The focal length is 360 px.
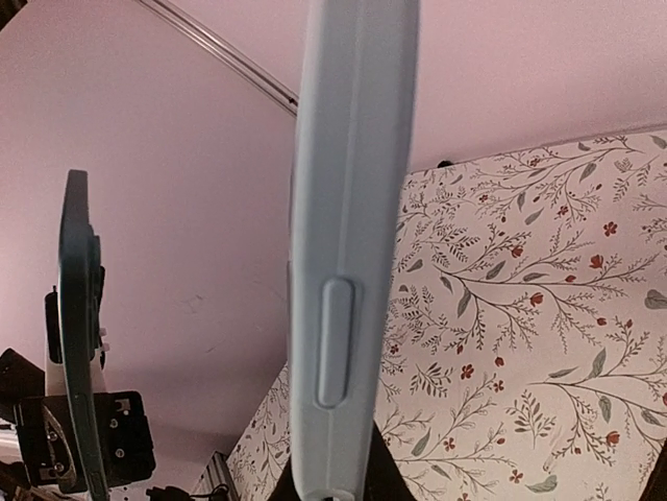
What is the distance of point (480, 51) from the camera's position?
381 mm

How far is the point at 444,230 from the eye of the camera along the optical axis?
1.699 feet

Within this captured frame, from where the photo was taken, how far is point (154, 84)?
1.972 ft

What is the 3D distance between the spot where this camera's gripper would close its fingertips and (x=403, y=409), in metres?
0.326

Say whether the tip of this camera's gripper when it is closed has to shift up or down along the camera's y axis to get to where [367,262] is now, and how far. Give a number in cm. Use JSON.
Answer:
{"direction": "up", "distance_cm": 5.1}

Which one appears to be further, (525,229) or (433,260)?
(433,260)

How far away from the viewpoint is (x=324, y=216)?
1.57 inches

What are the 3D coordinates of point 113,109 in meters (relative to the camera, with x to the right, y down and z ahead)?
(-0.435, -0.274, 0.567)

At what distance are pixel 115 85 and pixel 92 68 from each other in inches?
2.69

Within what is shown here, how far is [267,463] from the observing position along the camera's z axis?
1.678ft

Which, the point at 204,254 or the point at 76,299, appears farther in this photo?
the point at 204,254

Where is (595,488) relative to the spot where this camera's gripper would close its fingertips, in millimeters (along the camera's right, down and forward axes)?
(192, 126, 79)

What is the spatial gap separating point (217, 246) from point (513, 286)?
537 millimetres

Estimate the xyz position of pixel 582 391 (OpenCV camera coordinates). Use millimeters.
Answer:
(206, 119, 231)

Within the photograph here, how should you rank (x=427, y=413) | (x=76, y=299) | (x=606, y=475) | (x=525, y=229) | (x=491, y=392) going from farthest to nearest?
(x=525, y=229), (x=427, y=413), (x=491, y=392), (x=606, y=475), (x=76, y=299)

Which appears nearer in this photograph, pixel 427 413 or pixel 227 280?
pixel 427 413

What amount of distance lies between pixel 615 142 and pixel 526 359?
0.282 meters

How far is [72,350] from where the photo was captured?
72 mm

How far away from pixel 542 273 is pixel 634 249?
0.105 m

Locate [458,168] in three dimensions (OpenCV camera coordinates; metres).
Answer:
(0.212, -0.139, 0.579)

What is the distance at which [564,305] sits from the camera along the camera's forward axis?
0.957 feet

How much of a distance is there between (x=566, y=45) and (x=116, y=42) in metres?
0.783

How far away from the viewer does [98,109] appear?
1.814 ft

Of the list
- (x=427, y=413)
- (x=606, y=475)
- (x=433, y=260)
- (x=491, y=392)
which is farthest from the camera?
(x=433, y=260)

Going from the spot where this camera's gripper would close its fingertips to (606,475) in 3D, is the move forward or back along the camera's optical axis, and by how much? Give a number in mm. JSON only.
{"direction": "forward", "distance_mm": 79}

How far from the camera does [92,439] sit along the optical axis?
3.26 inches

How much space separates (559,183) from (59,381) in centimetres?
53.4
